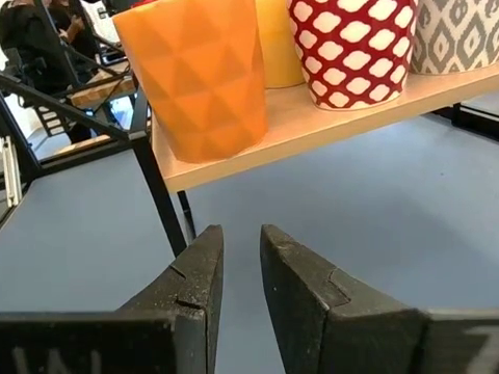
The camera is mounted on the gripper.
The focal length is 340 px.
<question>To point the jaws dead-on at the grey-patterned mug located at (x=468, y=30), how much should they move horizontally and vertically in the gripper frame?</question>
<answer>Shift 15.8 centimetres right and 7.6 centimetres up.</answer>
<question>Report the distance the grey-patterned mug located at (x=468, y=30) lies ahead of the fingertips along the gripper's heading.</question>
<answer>Roughly 15.3 centimetres ahead of the tips.</answer>
